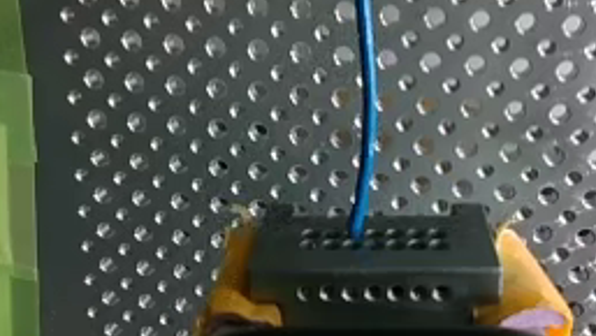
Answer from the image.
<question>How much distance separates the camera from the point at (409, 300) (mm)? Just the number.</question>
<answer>115</answer>
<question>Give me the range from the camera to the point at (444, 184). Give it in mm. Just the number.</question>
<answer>330</answer>
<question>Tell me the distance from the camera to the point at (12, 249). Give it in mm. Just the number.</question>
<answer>388</answer>
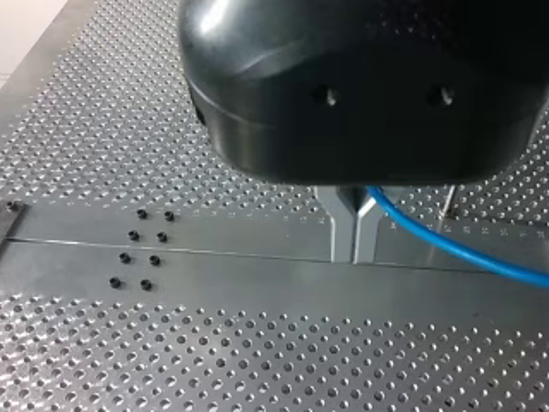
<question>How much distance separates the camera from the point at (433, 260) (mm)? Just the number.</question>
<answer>531</answer>
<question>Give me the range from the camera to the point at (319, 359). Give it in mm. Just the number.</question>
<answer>464</answer>
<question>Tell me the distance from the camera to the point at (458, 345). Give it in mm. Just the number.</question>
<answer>464</answer>
